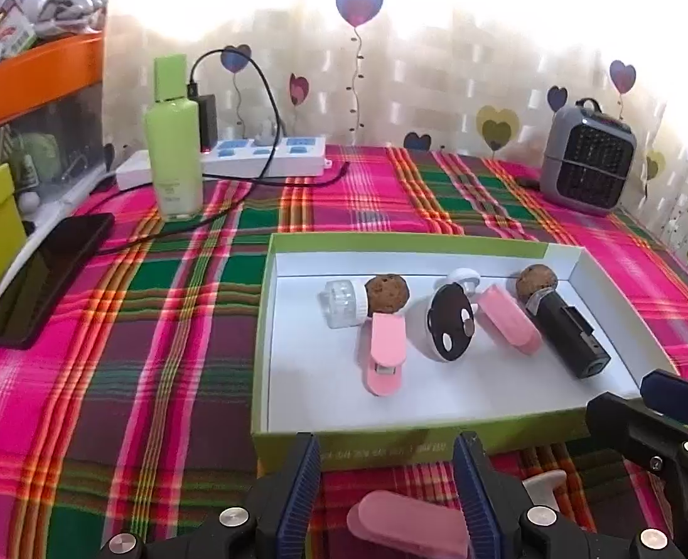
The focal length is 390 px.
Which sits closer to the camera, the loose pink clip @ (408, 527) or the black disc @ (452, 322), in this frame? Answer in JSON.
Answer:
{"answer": "loose pink clip"}
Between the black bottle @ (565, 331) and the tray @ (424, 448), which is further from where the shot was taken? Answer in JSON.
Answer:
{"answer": "black bottle"}
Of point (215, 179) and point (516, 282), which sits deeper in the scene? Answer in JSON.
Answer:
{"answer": "point (215, 179)"}
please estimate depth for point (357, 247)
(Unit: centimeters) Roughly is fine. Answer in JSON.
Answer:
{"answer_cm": 26}
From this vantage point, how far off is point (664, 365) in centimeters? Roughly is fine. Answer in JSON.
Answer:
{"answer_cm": 18}
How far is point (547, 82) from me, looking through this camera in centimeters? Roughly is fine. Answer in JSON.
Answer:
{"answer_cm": 49}
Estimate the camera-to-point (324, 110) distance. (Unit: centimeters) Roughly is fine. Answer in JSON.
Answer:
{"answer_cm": 52}
